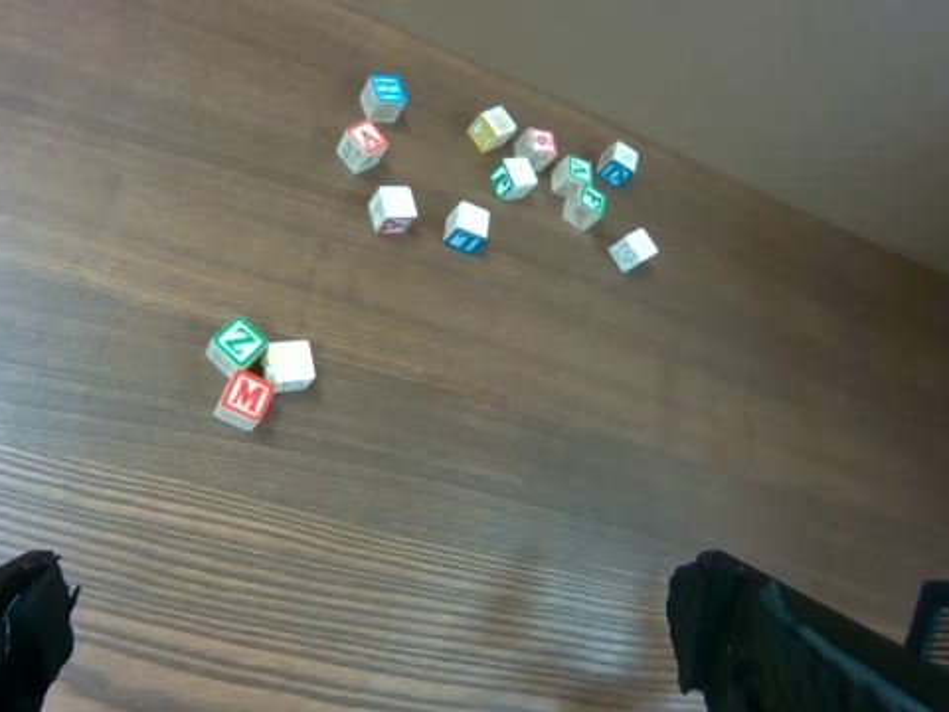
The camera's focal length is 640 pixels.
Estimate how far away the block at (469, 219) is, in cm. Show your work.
Physical size ~ 4.2 cm
Endpoints: (462, 249), (473, 203)
Size in pixels = sqrt((473 - 462)**2 + (249 - 203)**2) = 47 px
Distance from the camera = focal length * physical size / size in pixels = 640 * 4.2 / 47 = 57.2 cm
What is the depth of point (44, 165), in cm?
47.1
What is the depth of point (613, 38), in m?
0.64
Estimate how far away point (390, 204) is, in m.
0.54
